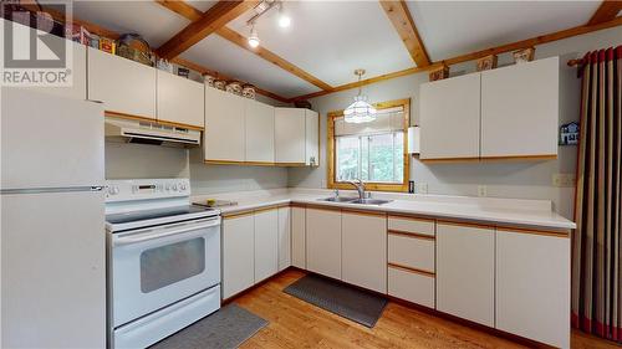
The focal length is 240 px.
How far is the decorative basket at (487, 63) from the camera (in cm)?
208.8
